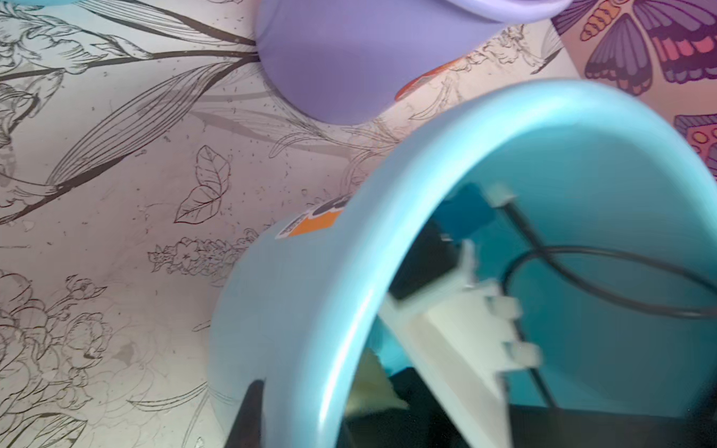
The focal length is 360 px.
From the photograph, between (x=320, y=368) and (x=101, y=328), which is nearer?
(x=320, y=368)

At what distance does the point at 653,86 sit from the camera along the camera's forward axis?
0.57 m

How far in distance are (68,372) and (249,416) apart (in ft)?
0.69

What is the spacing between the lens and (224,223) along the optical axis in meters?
0.27

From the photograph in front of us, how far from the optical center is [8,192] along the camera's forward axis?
20.0 centimetres

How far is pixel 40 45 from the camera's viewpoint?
0.23m

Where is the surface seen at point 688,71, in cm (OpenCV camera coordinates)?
(41.5, -18.8, 54.0)

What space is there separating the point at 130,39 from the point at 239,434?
1.024 ft

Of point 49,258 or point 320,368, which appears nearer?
point 320,368

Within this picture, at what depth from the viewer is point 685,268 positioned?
0.16 m

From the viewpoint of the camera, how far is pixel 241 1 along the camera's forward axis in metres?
0.32

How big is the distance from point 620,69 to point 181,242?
2.120ft

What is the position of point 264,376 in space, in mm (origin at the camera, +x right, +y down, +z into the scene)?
(-21, 31, 78)

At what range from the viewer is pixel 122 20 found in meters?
0.26

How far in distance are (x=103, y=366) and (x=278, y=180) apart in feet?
0.59

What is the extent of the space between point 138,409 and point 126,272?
8.5cm

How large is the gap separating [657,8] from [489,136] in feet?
2.04

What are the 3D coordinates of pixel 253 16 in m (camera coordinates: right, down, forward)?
(-0.103, -0.191, 0.328)

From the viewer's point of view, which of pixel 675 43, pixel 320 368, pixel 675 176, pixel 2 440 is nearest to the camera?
pixel 320 368

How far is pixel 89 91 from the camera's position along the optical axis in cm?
23.8

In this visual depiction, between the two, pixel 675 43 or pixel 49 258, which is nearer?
pixel 49 258

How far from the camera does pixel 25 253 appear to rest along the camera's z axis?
20.0cm

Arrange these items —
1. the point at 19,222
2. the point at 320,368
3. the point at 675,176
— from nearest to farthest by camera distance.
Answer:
the point at 320,368 < the point at 675,176 < the point at 19,222
